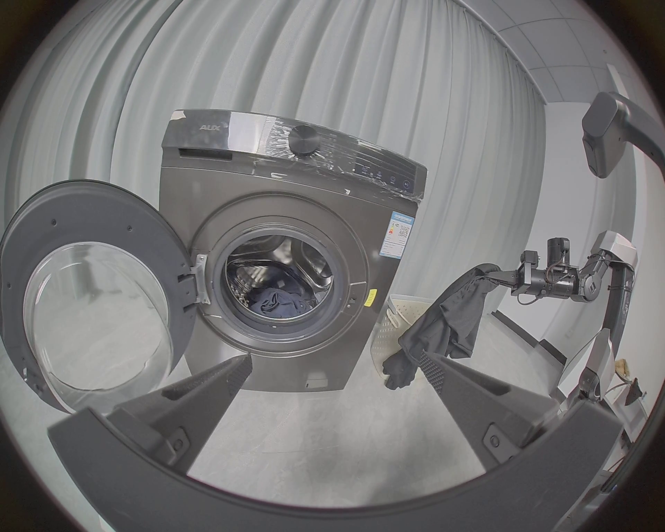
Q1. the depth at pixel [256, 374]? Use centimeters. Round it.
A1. The depth is 52 centimeters.

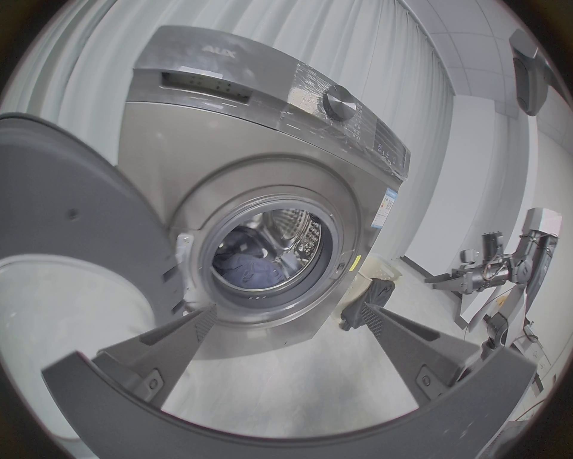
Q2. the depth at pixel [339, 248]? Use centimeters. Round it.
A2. The depth is 38 centimeters.

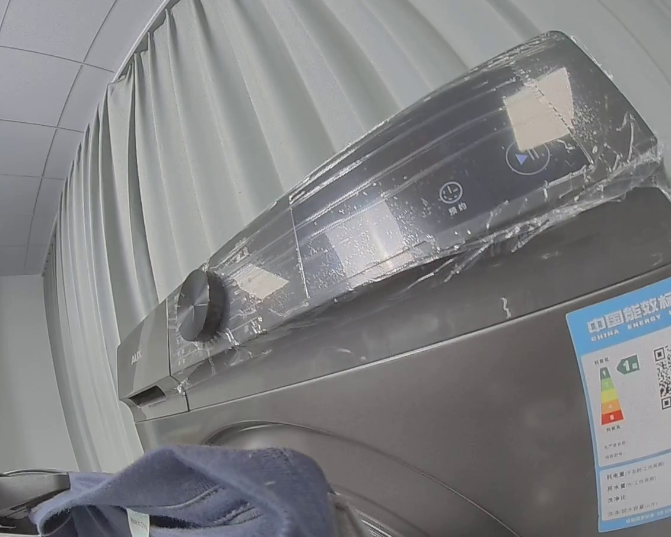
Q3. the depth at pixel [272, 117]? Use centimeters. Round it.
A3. The depth is 90 centimeters.

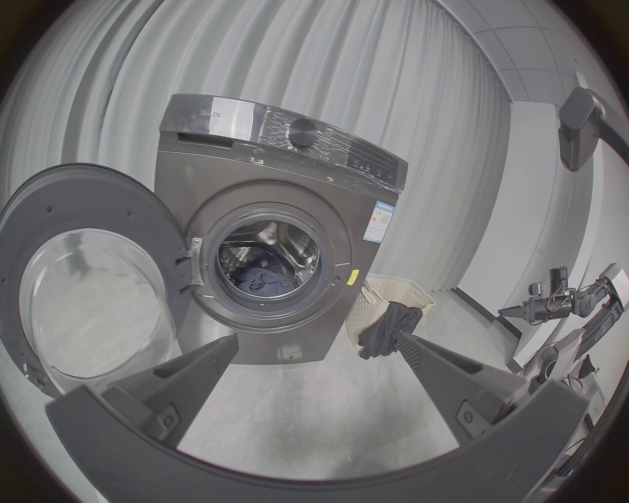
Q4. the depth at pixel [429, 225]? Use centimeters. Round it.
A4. The depth is 120 centimeters.

